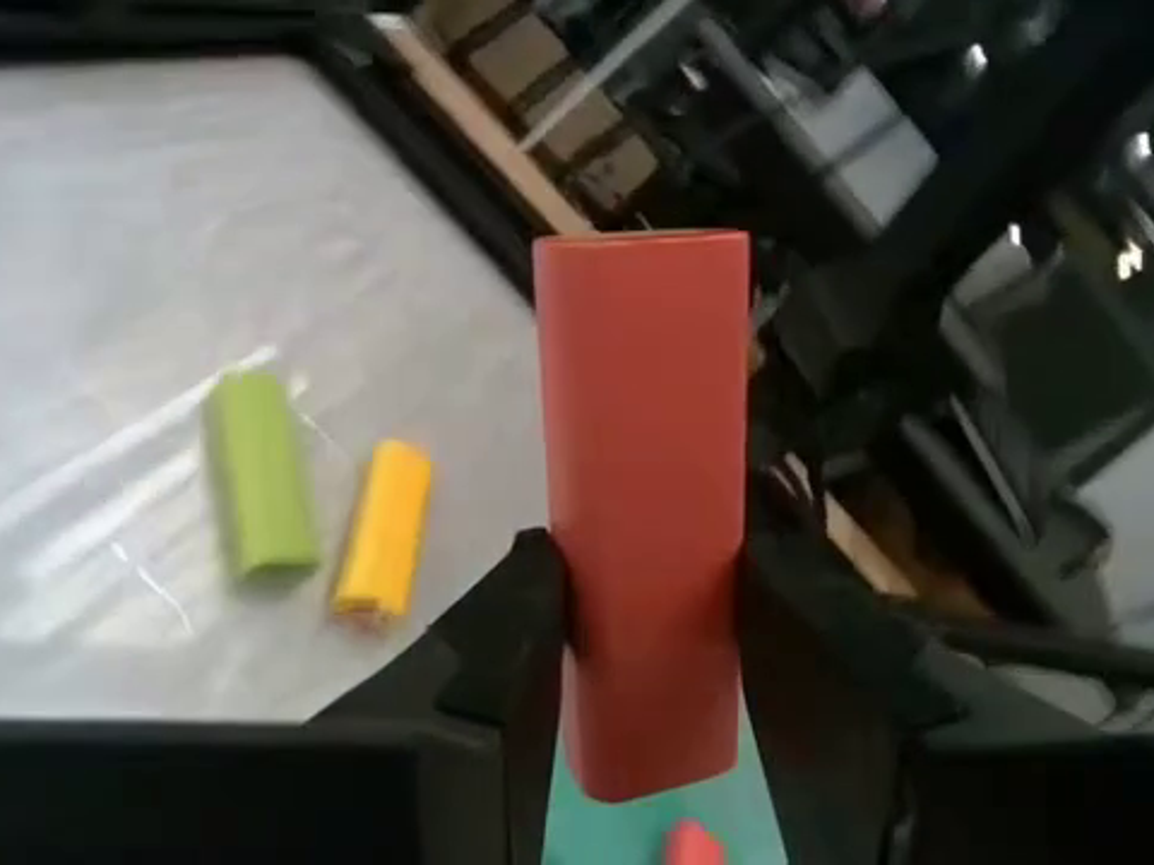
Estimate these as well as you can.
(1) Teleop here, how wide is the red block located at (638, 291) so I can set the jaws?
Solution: about 2.3 cm
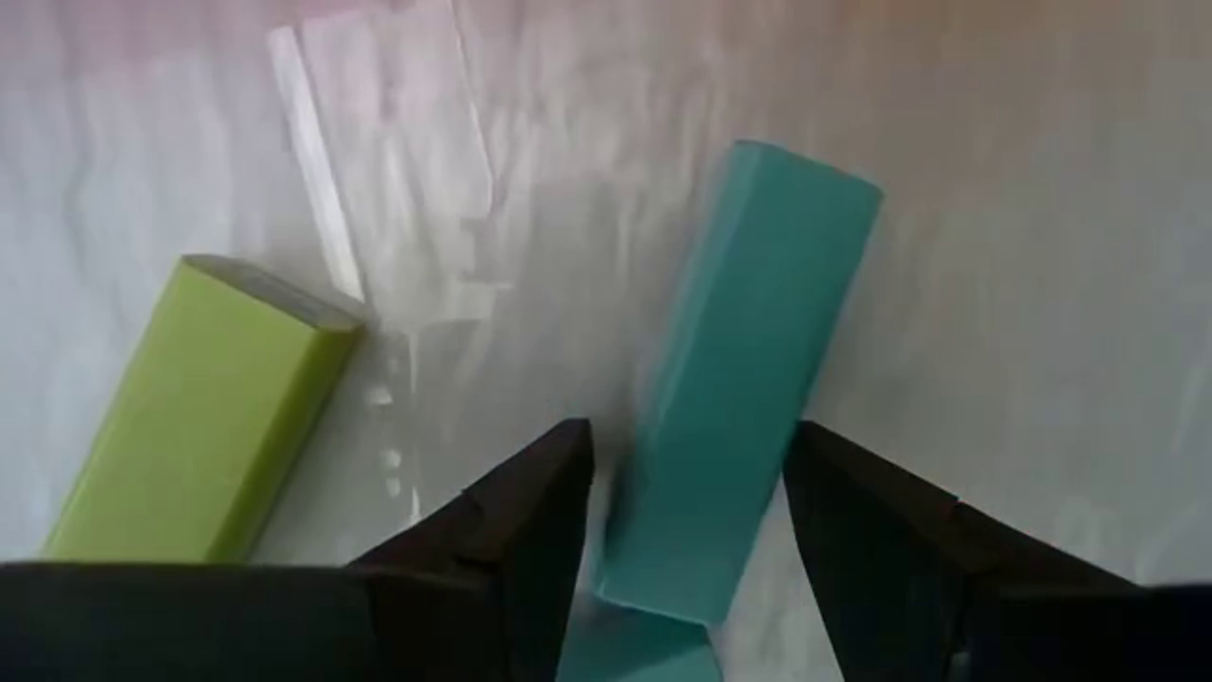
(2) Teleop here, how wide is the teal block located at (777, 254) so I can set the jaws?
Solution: about 2.3 cm
